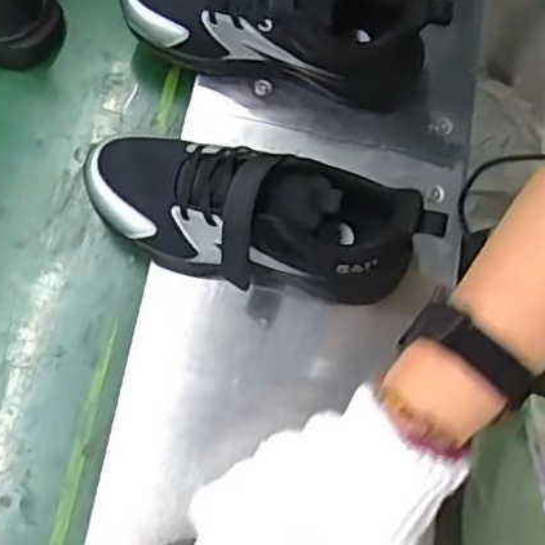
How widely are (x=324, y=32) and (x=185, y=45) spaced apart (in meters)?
0.121

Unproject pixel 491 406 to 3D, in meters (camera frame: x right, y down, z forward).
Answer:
(0.099, 0.059, 0.368)

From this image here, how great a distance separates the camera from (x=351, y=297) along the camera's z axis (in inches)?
22.73

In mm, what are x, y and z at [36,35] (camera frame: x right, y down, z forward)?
(-200, -201, 590)

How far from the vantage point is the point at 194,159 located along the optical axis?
0.529 metres

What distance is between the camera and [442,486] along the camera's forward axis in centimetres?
36.7

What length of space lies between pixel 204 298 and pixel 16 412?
6.54 inches

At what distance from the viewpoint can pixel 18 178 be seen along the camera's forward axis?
0.602m

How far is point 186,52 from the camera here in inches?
23.19

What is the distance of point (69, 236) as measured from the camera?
0.596m

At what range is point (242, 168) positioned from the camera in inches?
19.89

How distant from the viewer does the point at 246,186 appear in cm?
49.5

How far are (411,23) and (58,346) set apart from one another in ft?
1.179

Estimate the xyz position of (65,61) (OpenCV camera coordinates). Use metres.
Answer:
(-0.189, -0.192, 0.639)

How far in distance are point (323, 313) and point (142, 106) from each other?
0.765 ft

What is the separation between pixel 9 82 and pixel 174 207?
0.761ft

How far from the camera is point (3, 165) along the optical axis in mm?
602

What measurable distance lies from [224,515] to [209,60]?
354 mm
